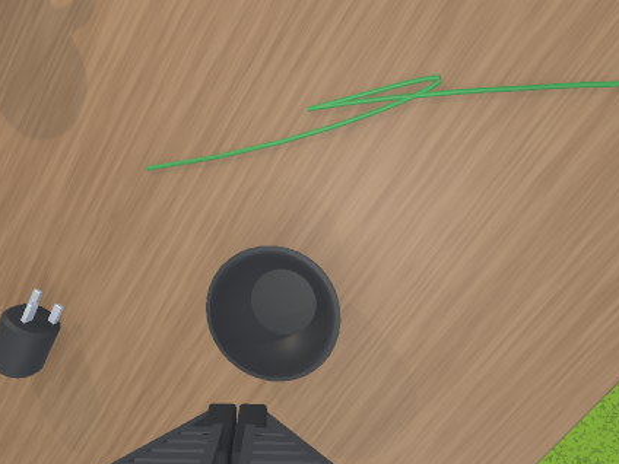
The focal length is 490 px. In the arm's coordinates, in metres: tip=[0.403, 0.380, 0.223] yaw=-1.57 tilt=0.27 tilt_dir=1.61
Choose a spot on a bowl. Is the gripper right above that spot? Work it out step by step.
Bowl: at (273, 312)
Going straight down, the gripper lands at: (345, 267)
Error right in the picture: about -0.050 m
Error up in the picture: about -0.036 m
Picture right, in the arm's axes = (cos(yaw), sin(yaw)) = (cos(-1.57), sin(-1.57)) = (0.001, -1.000)
Picture up, in the arm's axes = (-sin(yaw), cos(yaw)) = (1.000, 0.001)
Move = error right * picture right + error up * picture up = -0.050 * (0.001, -1.000) + (-0.036) * (1.000, 0.001) = (-0.036, 0.050) m
Target = tip + move = (0.403, 0.380) + (-0.036, 0.050) = (0.367, 0.430) m
Distance to move = sqrt((-0.036)^2 + 0.050^2) = 0.062 m
Lined up (within 0.02 m)? 0.062 >= 0.02, so no
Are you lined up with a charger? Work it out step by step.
Charger: at (24, 337)
Going straight down, the gripper lands at: (345, 267)
Error right in the picture: about -0.236 m
Error up in the picture: about -0.064 m
Picture right, in the arm's axes = (cos(yaw), sin(yaw)) = (cos(-1.57), sin(-1.57)) = (0.001, -1.000)
Picture up, in the arm's axes = (-sin(yaw), cos(yaw)) = (1.000, 0.001)
Move = error right * picture right + error up * picture up = -0.236 * (0.001, -1.000) + (-0.064) * (1.000, 0.001) = (-0.064, 0.236) m
Target = tip + move = (0.403, 0.380) + (-0.064, 0.236) = (0.339, 0.616) m
Distance to move = sqrt((-0.064)^2 + 0.236^2) = 0.245 m
Lined up (within 0.02 m)? 0.245 >= 0.02, so no
